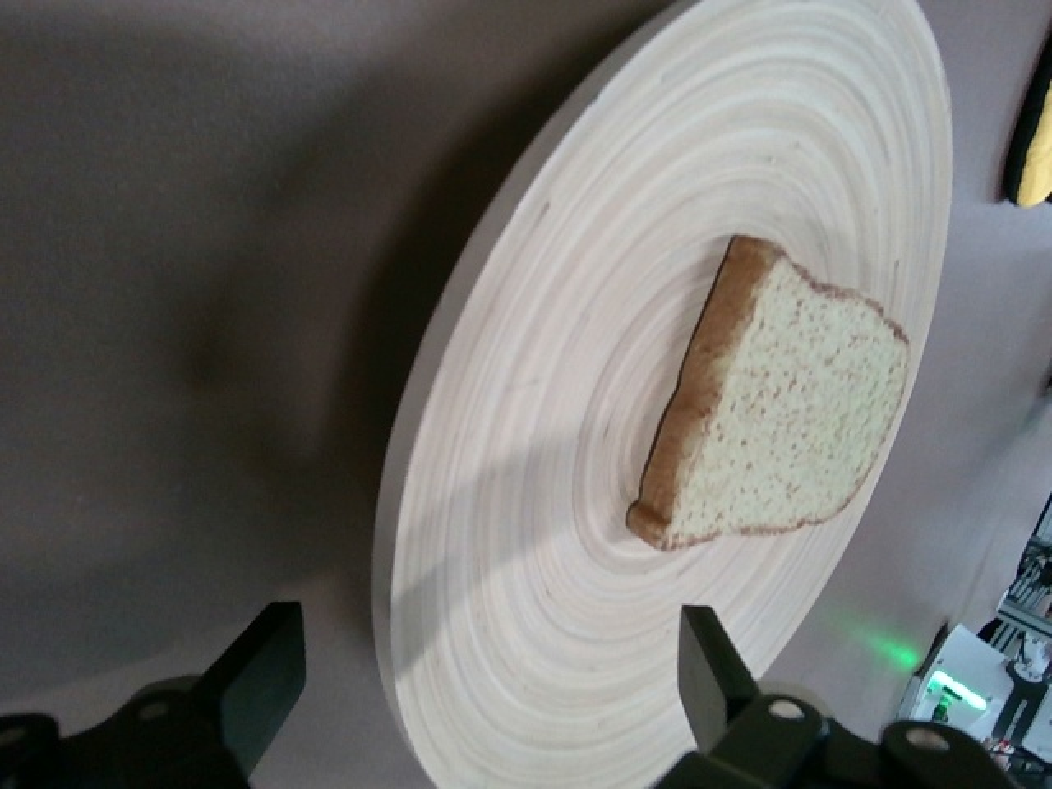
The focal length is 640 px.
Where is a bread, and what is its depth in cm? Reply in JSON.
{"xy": [779, 411], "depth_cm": 25.2}
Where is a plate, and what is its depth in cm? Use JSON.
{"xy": [544, 493], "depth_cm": 20.1}
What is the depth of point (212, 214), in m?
0.127
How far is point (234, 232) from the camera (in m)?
0.131
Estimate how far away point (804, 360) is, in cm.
25.0
